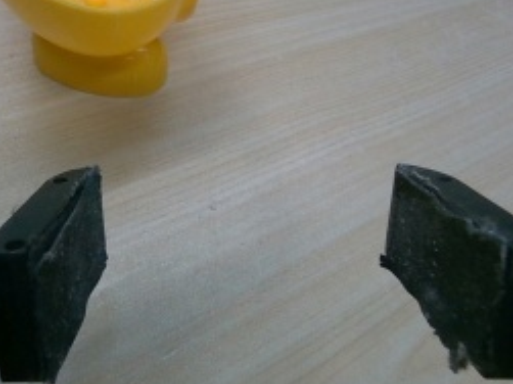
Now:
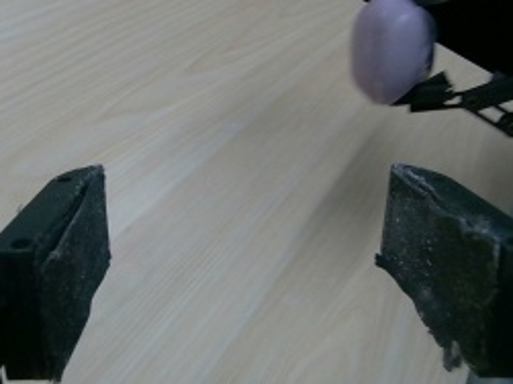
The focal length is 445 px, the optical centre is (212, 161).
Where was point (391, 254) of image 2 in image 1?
on the gripper
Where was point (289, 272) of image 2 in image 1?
out of view
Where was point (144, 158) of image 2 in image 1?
out of view
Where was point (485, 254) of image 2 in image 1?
on the gripper
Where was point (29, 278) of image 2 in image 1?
on the gripper
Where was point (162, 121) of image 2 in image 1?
out of view
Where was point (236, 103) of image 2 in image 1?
out of view
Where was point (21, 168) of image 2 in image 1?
out of view
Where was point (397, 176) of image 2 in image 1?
on the gripper
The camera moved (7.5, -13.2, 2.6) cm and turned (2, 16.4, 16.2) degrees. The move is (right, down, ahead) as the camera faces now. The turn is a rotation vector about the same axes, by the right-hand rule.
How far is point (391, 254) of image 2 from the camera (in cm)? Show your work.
Match in image 1: it moves with the camera, so can't triangulate
Depth ≈ 9.7 cm
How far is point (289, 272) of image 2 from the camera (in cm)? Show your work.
Match in image 1: out of view, so can't triangulate
Depth ≈ 25.4 cm
